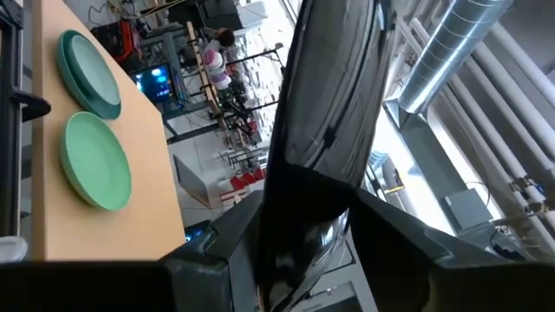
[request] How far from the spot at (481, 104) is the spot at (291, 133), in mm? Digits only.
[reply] 2635
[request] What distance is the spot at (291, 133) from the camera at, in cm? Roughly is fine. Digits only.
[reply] 9
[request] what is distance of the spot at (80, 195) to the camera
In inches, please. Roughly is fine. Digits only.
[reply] 24
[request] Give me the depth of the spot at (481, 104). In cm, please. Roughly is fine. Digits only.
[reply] 216
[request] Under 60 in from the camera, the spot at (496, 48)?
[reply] nope
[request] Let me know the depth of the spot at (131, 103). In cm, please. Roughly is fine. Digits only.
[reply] 106
